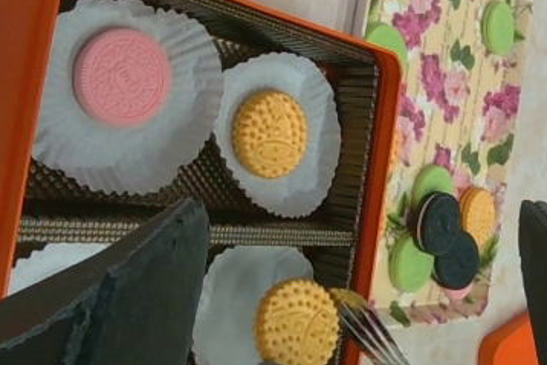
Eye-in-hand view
<question>After the paper liner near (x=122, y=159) and the orange cookie near (x=298, y=327) trade places, the paper liner ends up on which side of where it started in the image, left or right?</question>
<answer>right</answer>
<question>If the picture loses rows of pixels from its top, does the paper liner outlast the pink cookie near (x=122, y=78)?</question>
<answer>yes</answer>
<question>Which way should the wrist shift in the image, left or right, to go from hovering above the paper liner to hovering above the orange cookie near (x=298, y=327)?</question>
<answer>right</answer>
